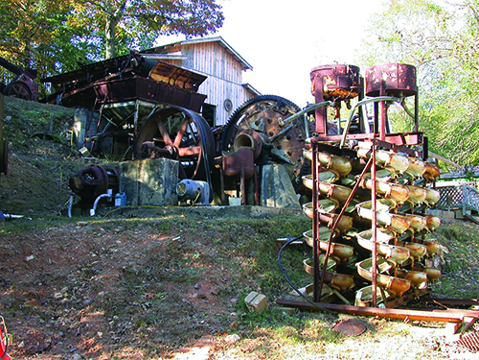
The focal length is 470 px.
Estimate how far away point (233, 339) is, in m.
4.225
